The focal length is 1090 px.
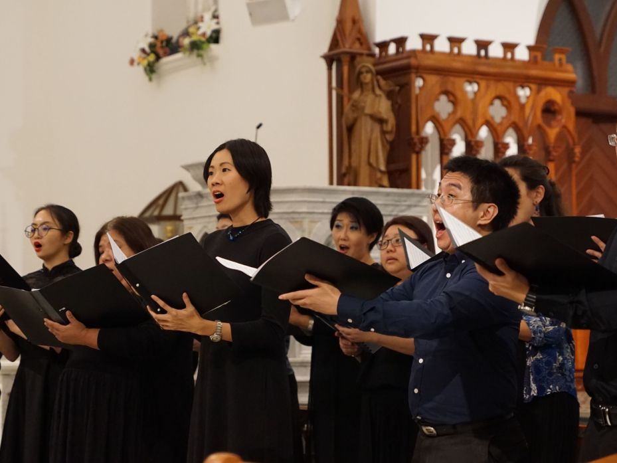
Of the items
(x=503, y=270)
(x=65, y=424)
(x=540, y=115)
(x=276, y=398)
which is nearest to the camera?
(x=503, y=270)

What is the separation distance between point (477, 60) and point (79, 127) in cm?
513

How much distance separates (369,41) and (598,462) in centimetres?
683

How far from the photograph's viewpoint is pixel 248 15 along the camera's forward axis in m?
9.80

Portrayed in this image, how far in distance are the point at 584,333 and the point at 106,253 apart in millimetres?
3173

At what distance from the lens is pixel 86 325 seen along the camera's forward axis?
151 inches

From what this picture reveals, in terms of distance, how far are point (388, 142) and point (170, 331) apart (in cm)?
453

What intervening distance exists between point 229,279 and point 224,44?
23.7ft

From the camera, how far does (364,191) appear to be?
6.58 meters

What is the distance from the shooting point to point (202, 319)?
328cm

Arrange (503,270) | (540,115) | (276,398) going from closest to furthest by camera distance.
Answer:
(503,270)
(276,398)
(540,115)

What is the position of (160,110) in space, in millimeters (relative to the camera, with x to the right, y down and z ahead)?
(-1483, -1210, 10920)

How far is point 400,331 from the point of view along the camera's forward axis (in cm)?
278

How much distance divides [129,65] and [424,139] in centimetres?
433

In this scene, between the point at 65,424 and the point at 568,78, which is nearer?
the point at 65,424

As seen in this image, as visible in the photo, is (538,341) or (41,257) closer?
(538,341)

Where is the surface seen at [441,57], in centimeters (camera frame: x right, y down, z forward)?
(98, -128, 807)

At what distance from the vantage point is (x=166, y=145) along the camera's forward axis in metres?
10.8

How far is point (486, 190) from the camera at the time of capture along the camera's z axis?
9.88 ft

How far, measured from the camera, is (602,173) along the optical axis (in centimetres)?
963

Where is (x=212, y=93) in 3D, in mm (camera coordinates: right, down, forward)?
(-903, -1298, 10302)

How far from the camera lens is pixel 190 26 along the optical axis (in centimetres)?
1039

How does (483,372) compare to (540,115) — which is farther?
(540,115)
